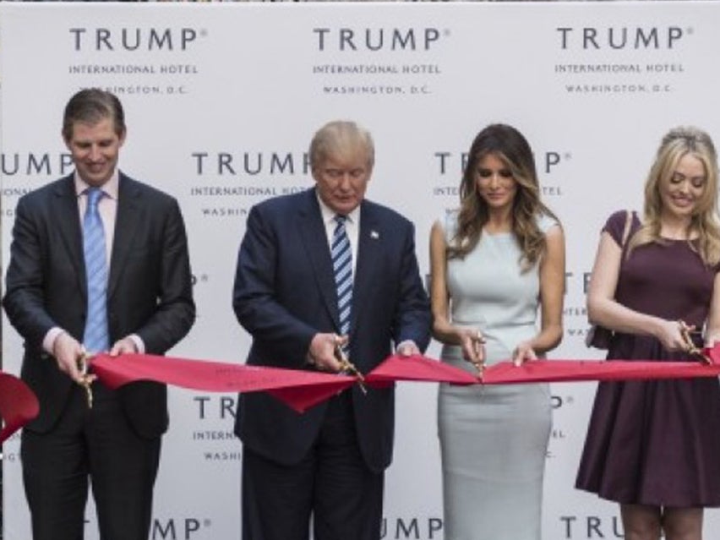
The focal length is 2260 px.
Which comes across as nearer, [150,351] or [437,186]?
[150,351]

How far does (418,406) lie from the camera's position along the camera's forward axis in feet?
26.5

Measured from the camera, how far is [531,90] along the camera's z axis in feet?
27.1

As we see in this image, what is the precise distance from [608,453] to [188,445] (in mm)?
2243

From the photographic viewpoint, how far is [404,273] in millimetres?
6326

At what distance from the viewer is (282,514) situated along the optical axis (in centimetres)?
624

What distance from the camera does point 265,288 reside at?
628cm

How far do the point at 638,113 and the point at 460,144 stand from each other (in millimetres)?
657

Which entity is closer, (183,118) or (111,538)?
(111,538)

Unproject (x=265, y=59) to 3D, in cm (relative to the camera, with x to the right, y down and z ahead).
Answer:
(-34, -76, 820)

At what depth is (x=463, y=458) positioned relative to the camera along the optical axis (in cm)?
625

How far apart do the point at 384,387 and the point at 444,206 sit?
2.00 meters

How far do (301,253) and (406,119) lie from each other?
2.01m

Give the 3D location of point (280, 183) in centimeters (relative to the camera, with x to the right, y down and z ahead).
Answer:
(-29, -31, 817)

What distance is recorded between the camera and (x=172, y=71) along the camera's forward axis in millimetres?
8169

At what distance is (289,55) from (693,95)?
1.48 metres

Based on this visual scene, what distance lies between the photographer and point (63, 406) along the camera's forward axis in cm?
619

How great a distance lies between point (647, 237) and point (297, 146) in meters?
2.21

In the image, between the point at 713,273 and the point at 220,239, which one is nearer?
the point at 713,273

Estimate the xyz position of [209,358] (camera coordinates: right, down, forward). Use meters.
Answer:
(-0.54, 0.32, 8.03)

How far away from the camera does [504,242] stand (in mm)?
6263
